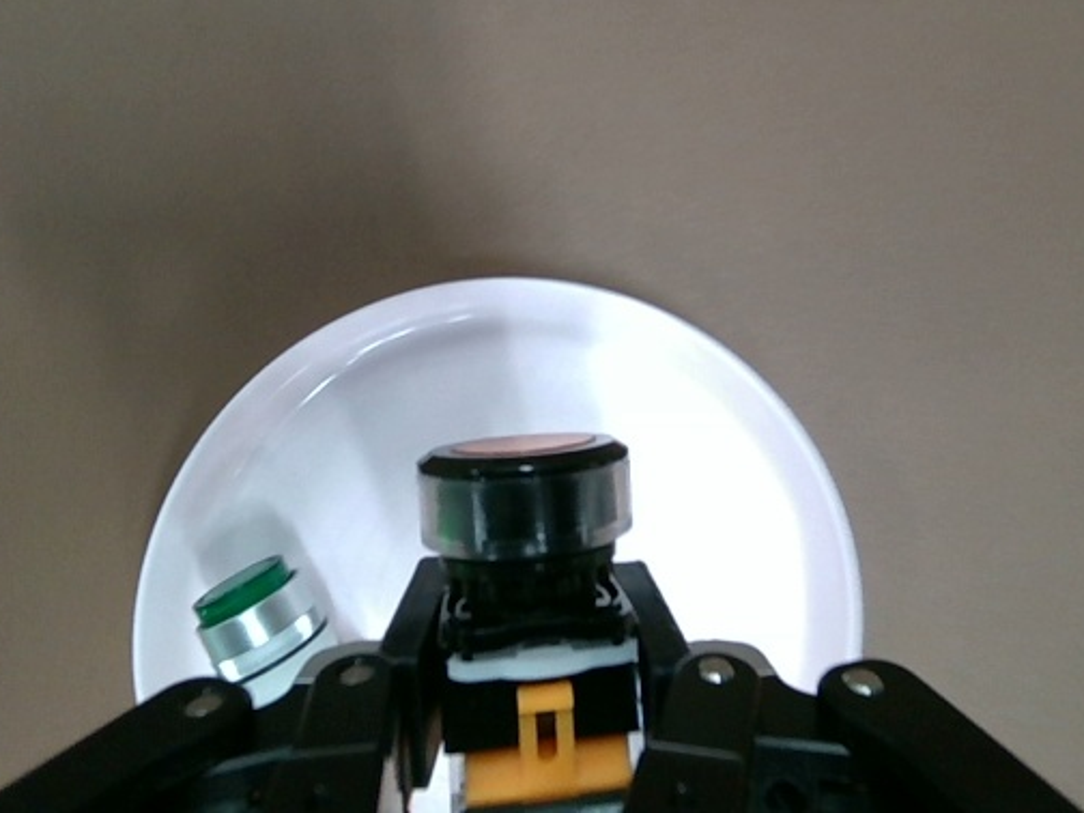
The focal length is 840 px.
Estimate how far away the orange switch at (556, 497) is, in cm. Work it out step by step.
Actual span ≈ 3.3 cm
Endpoints: (420, 497), (631, 497)
Span in the image = 631 - 420 = 211 px
Distance = focal length · actual span / span in the image = 840 · 3.3 / 211 = 13.1 cm
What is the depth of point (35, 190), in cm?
21.0
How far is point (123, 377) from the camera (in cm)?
21.3
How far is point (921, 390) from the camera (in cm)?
23.8
